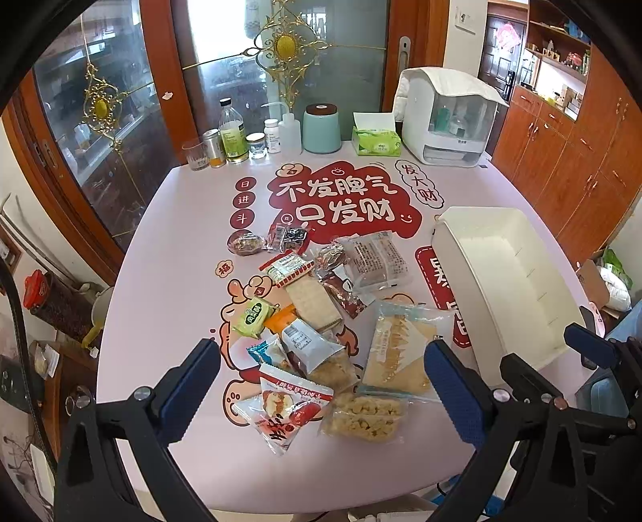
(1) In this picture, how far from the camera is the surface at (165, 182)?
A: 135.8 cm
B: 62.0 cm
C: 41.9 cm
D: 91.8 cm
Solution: B
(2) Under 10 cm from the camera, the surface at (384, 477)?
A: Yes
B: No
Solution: B
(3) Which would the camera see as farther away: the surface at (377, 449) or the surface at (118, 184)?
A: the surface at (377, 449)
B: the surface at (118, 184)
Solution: B
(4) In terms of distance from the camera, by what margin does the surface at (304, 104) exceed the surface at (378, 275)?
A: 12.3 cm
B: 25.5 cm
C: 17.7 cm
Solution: B
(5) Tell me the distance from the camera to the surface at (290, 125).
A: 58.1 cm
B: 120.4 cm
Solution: A
